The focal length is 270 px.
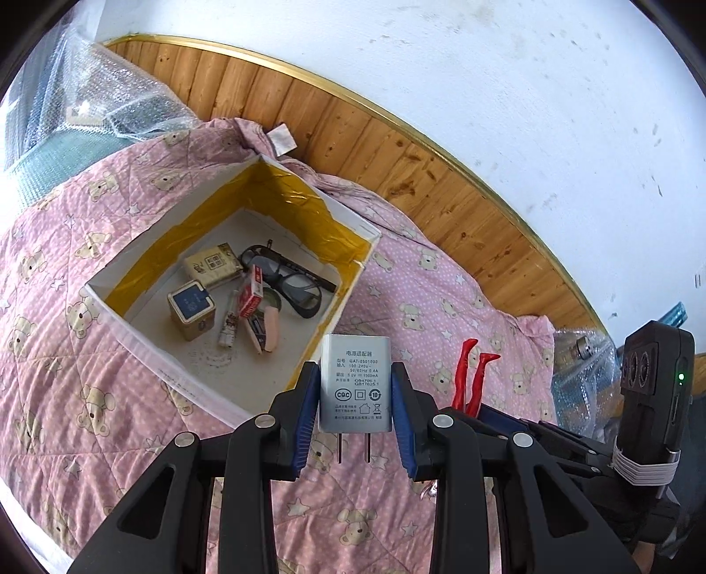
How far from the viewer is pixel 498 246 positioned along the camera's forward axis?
0.562 meters

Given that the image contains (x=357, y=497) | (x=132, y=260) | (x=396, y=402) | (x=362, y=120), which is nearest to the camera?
(x=396, y=402)

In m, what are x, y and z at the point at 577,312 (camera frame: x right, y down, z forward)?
(0.672, 0.042, 0.605)

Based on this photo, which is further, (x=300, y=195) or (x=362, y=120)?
(x=362, y=120)

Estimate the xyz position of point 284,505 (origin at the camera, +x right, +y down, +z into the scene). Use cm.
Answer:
(-8.0, 24.0, 24.1)

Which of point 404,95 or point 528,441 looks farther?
point 404,95

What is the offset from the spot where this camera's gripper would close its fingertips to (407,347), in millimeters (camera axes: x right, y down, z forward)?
(96, 50, 332)

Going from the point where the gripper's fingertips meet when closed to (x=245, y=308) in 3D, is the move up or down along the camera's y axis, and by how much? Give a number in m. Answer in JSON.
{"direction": "up", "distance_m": 0.023}

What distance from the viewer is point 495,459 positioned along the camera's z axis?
6.3cm

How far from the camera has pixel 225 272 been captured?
33.9cm

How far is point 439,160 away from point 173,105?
0.625 metres

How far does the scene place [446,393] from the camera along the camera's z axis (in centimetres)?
44.9

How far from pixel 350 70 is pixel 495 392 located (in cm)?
72.9

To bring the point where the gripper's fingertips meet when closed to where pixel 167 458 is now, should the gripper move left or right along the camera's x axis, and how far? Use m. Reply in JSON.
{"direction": "left", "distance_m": 0.054}

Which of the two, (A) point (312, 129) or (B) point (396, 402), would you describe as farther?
(A) point (312, 129)

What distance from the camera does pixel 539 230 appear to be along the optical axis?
0.503m

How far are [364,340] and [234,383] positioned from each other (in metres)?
0.251

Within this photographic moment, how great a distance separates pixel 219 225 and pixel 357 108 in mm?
340

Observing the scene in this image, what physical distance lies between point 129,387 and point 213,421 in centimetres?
11.2

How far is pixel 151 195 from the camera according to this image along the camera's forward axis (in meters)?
0.344

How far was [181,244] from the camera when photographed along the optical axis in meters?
0.301

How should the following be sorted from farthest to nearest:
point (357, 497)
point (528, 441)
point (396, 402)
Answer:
point (357, 497), point (396, 402), point (528, 441)

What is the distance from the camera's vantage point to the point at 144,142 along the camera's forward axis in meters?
0.342

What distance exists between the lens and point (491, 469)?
6.3 centimetres

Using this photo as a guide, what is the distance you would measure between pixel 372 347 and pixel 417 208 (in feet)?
1.691

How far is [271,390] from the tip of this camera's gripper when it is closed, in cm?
22.6

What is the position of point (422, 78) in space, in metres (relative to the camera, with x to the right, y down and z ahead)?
(0.128, -0.402, 0.362)
